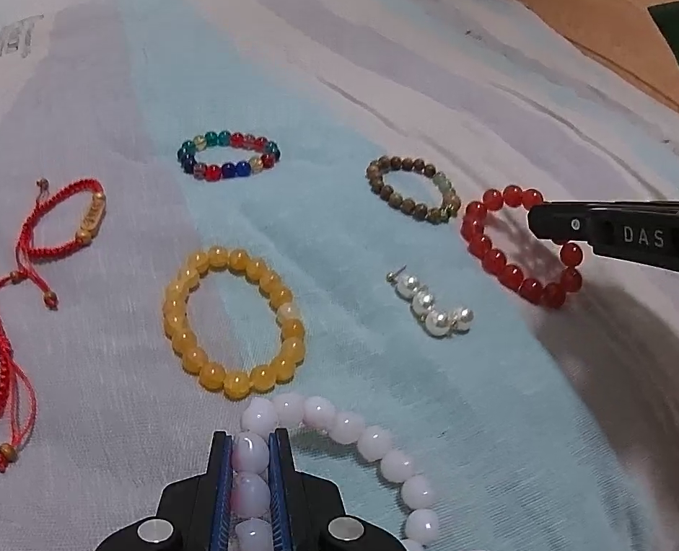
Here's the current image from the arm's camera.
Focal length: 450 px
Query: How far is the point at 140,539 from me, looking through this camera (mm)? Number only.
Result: 62
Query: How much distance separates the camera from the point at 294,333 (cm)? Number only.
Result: 17.9
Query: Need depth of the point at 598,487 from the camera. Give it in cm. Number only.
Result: 14.7
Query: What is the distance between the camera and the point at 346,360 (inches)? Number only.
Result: 7.0
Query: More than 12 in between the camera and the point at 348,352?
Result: No
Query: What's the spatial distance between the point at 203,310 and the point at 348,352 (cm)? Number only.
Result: 6.4
